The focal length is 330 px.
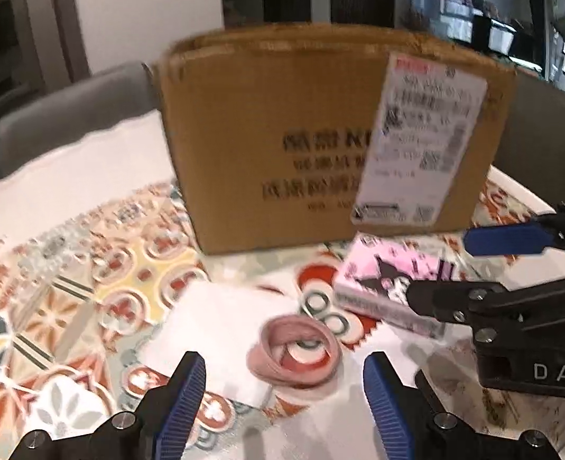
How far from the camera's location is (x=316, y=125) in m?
0.183

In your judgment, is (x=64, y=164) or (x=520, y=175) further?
(x=64, y=164)

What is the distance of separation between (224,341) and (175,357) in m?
0.033

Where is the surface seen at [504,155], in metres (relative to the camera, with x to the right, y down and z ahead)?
(0.319, -0.120, 0.386)

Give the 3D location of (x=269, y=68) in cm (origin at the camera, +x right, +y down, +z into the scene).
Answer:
(-0.7, -8.6, 15.7)

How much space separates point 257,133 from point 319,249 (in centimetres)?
10.6

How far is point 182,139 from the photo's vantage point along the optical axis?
0.586 feet

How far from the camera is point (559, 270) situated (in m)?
0.220

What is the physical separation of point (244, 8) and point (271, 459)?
3.973m

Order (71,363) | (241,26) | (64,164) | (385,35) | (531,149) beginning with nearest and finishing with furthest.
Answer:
(71,363)
(385,35)
(531,149)
(64,164)
(241,26)

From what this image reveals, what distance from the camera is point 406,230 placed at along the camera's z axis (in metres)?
0.249

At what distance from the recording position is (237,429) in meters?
0.146

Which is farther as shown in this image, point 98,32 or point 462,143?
point 98,32

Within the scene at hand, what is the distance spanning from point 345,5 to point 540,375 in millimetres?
2743

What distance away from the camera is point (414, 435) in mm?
66

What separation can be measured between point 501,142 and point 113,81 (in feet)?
2.217

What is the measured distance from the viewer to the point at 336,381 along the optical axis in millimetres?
165

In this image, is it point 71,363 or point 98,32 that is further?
point 98,32

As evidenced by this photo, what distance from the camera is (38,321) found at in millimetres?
203

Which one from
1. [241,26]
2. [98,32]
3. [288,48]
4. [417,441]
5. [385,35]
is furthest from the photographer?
[241,26]

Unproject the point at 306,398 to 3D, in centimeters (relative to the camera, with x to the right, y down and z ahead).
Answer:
(1.3, 9.0, 15.8)

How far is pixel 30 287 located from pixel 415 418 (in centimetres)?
31.4

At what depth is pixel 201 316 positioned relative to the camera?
0.661 feet
